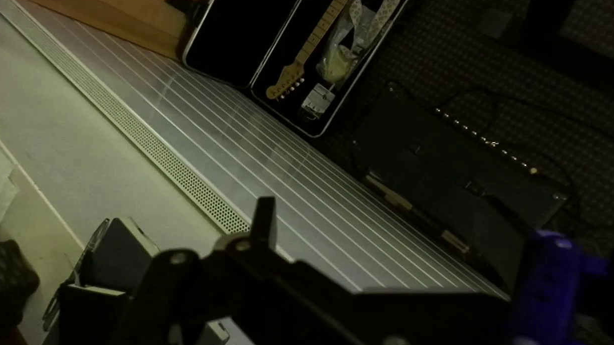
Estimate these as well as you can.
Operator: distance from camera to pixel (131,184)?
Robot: About 49.7 cm.
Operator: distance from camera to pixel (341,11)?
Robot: About 131.6 cm.
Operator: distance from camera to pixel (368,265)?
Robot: About 60.2 cm.
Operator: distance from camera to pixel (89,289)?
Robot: About 31.3 cm.
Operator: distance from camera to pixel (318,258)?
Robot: About 51.0 cm.
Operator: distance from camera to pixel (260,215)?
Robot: About 13.7 cm.
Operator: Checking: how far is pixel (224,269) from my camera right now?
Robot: About 11.2 cm.
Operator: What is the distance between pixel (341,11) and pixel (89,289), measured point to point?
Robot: About 125.0 cm.
